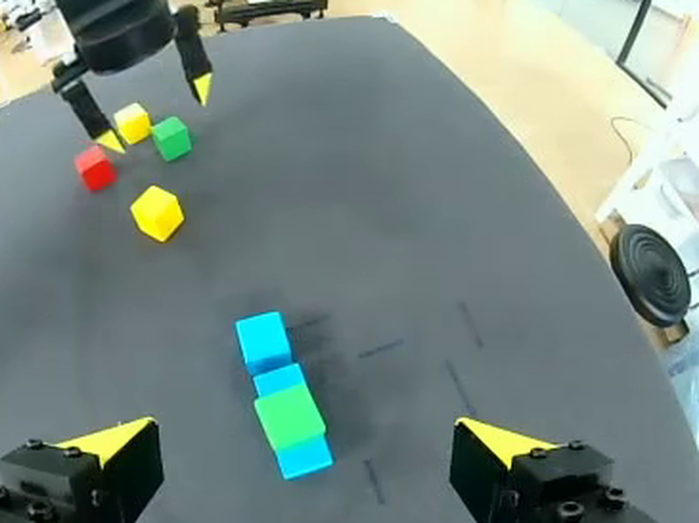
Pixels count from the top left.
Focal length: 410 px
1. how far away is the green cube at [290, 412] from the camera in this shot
0.205 meters
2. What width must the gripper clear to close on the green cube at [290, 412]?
0.030 meters
